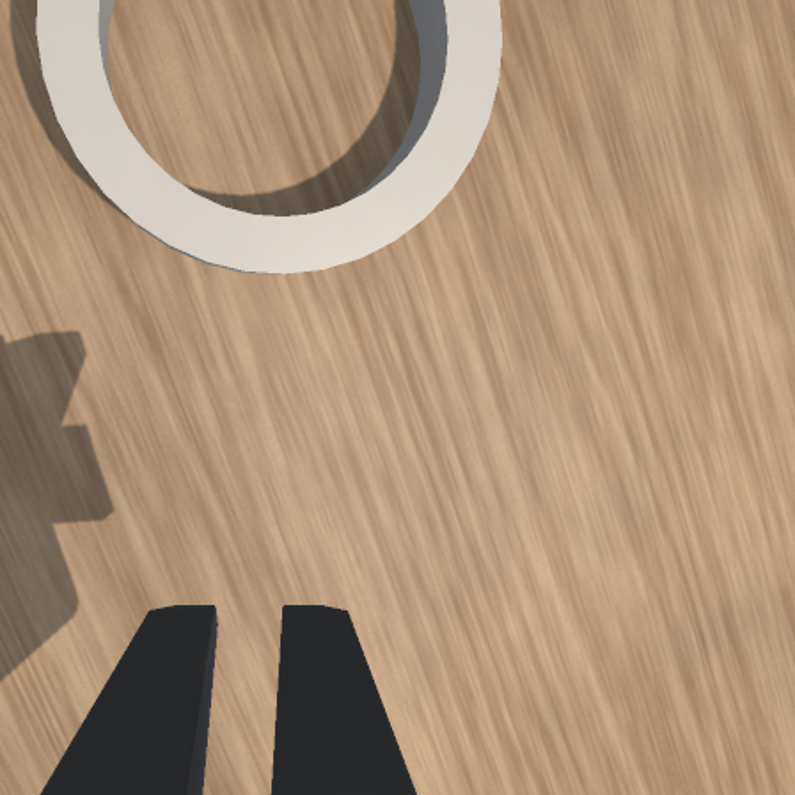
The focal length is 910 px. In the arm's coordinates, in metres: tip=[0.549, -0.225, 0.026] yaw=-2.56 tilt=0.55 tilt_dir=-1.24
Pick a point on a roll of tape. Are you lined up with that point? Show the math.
Roll of tape: pixel (263, 240)
Going straight down, the gripper lands at: (217, 449)
Gap right in the image: about 0.010 m
Gap up in the image: about 0.052 m
Image right, in the arm's axes = (cos(yaw), sin(yaw)) = (cos(-2.56), sin(-2.56)) = (-0.836, -0.549)
Image up, in the arm's axes = (-sin(yaw), cos(yaw)) = (0.549, -0.836)
Move = gap right * image right + gap up * image up = 0.010 * (-0.836, -0.549) + 0.052 * (0.549, -0.836) = (0.020, -0.049) m
Target = tip + move = (0.549, -0.225) + (0.020, -0.049) = (0.569, -0.274) m
Length of the move = sqrt(0.020^2 + (-0.049)^2) = 0.053 m
Lined up (within 0.02 m)? 0.053 >= 0.02, so no
